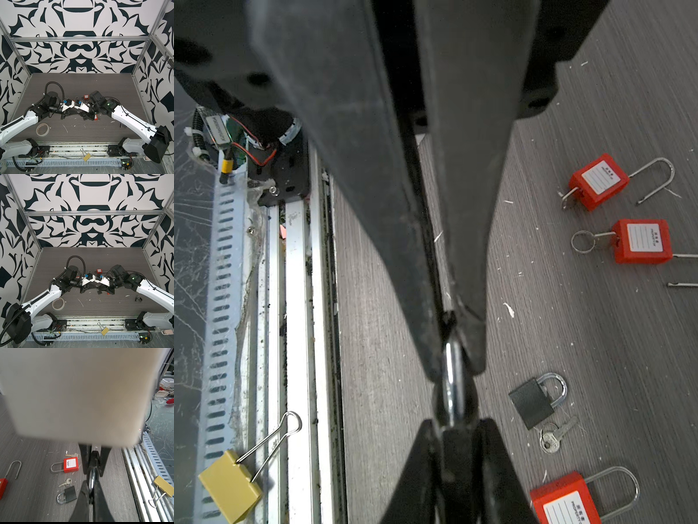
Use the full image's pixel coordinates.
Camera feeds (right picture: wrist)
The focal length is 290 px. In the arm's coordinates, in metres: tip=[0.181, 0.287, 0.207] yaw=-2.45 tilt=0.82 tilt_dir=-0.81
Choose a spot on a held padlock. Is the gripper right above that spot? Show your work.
Held padlock: pixel (452, 390)
Where the gripper would land: (454, 432)
Offset right in the image ≈ 0.001 m
Offset up in the image ≈ 0.012 m
Image right, in the arm's axes = (cos(yaw), sin(yaw)) = (cos(-2.45), sin(-2.45)) = (-0.770, -0.638)
Image up, in the arm's axes = (-sin(yaw), cos(yaw)) = (0.638, -0.770)
Move = offset right × image right + offset up × image up = 0.001 × (-0.770, -0.638) + 0.012 × (0.638, -0.770) = (0.007, -0.010) m
Target = tip + move = (0.181, 0.287) + (0.007, -0.010) = (0.188, 0.277) m
Length of the move = √(0.007² + (-0.010)²) = 0.012 m
Lined up (within 0.02 m)? 0.012 < 0.02, so yes
